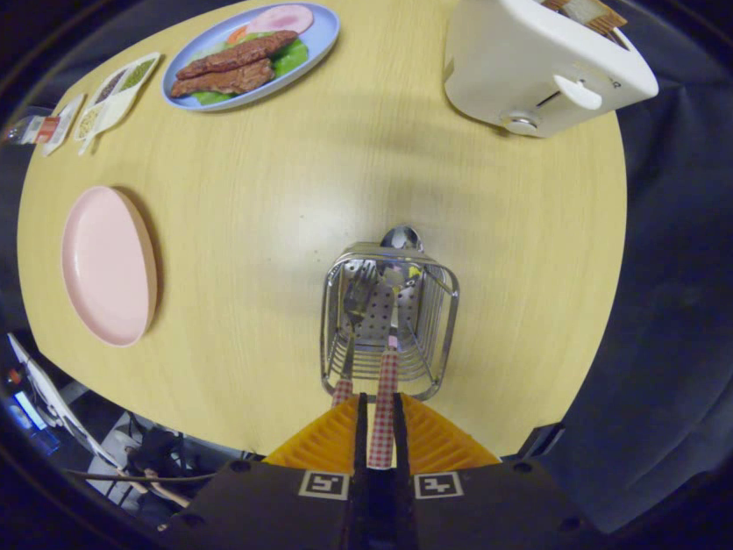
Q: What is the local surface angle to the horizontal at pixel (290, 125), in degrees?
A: 0
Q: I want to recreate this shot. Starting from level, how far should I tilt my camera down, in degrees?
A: 78
